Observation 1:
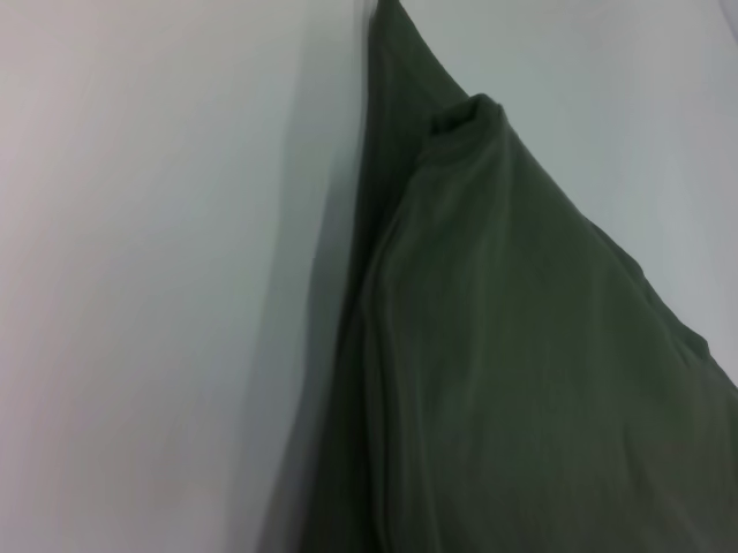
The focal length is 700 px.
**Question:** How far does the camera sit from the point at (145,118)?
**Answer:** 17.2 cm.

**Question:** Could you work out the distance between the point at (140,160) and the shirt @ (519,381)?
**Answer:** 16.3 cm.

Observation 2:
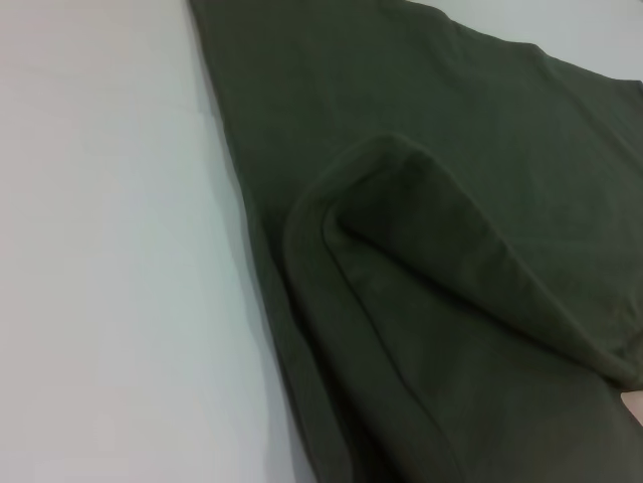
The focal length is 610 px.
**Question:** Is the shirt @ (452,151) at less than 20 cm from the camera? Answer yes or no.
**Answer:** No.

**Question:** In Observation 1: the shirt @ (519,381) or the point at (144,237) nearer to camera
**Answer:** The point at (144,237).

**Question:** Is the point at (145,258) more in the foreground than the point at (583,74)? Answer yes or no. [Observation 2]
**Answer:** Yes.

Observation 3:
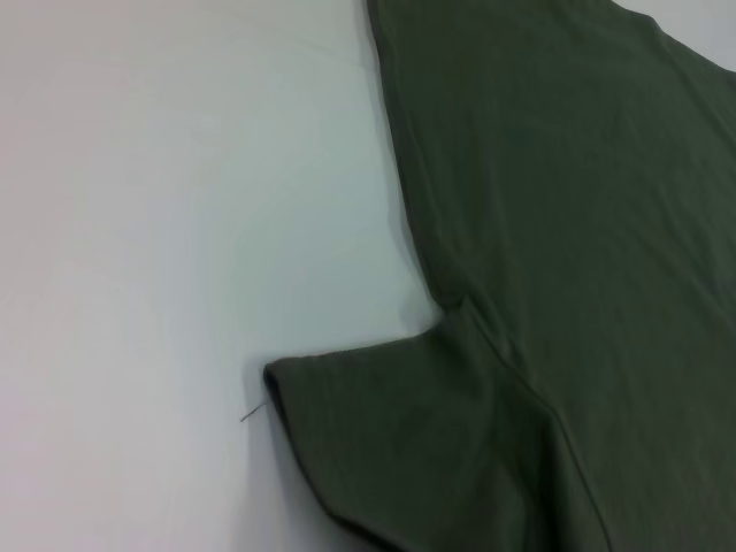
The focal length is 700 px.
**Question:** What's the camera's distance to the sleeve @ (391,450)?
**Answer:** 23.7 cm.

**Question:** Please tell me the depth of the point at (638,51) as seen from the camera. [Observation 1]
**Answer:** 56.8 cm.

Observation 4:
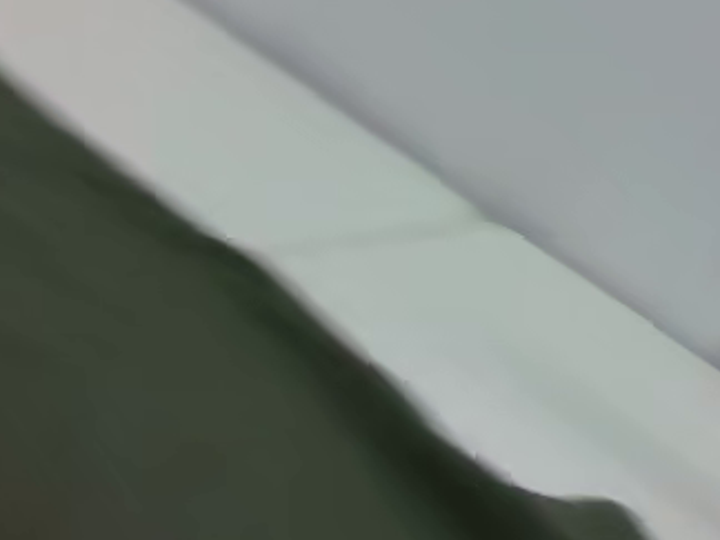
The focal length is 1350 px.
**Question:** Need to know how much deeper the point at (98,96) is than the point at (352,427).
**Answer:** 20.8 cm.

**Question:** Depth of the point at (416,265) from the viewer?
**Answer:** 76.9 cm.

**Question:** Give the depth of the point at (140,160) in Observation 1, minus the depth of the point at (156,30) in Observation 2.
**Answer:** -16.6 cm.

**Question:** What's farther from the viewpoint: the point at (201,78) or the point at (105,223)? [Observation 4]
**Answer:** The point at (201,78).

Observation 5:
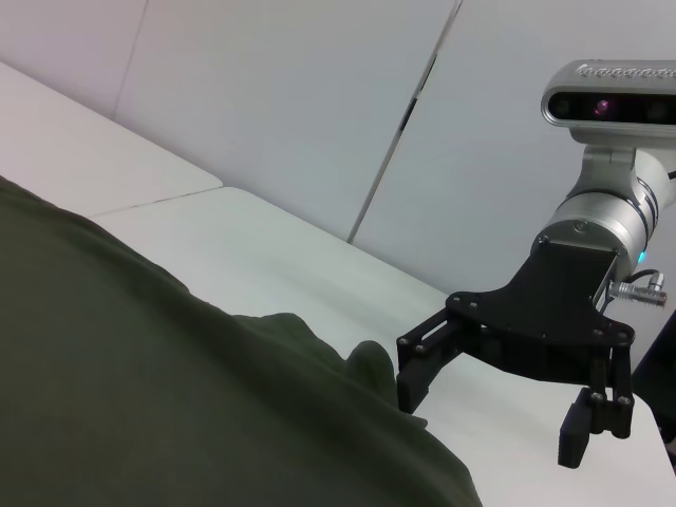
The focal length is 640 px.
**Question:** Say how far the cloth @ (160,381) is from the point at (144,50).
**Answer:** 58.8 cm.

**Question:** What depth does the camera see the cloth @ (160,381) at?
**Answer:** 40.6 cm.

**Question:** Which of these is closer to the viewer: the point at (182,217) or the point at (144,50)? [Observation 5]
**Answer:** The point at (182,217).

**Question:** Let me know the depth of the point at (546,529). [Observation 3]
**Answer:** 25.2 cm.

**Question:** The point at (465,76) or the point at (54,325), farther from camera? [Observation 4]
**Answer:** The point at (465,76).

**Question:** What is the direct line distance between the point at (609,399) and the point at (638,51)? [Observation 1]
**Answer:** 35.8 cm.

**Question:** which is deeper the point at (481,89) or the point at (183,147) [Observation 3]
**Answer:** The point at (481,89).

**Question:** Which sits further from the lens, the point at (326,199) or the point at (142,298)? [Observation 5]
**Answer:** The point at (326,199).

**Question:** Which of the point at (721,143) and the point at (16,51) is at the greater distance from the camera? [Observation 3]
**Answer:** The point at (721,143).

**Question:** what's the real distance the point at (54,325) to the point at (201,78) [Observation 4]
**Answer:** 38.4 cm.

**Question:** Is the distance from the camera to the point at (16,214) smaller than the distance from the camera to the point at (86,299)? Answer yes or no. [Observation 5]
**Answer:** No.

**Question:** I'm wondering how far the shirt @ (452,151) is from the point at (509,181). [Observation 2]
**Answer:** 4.4 cm.

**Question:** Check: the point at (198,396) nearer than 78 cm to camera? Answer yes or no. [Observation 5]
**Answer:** Yes.

